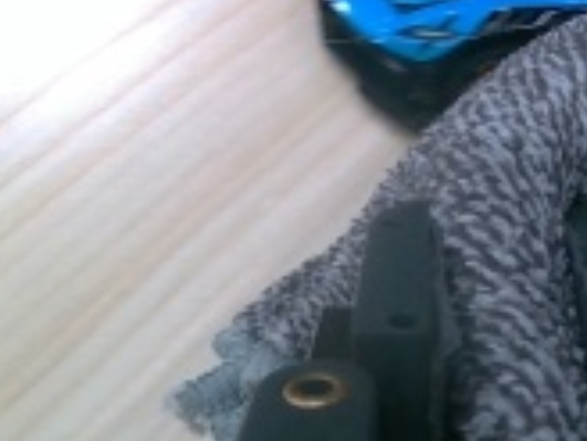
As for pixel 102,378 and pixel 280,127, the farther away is pixel 280,127.
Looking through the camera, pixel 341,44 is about 16.8 cm away.
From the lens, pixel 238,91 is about 17.7 cm away.
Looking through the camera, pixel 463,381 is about 7.8 cm away.
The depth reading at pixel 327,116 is 17.0 cm.
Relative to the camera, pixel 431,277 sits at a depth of 7.8 cm.
